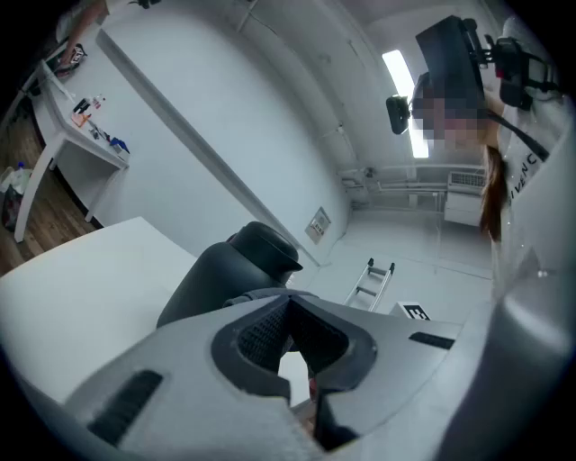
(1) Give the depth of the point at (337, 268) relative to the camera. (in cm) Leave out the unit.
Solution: 249
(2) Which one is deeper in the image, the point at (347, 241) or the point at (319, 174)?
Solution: point at (347, 241)
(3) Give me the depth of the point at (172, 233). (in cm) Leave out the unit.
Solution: 123
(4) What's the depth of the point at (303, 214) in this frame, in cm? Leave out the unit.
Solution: 224
